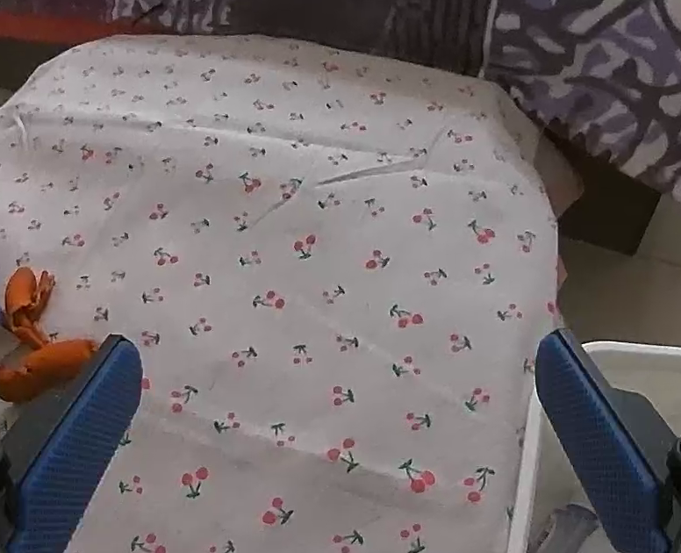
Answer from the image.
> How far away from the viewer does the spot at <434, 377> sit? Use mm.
269
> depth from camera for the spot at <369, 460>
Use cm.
24.7
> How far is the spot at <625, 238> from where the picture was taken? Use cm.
59.7
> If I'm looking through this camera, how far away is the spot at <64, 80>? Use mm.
483
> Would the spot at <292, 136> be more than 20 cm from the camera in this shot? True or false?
True.
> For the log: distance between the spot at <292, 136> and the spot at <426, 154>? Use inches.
3.9
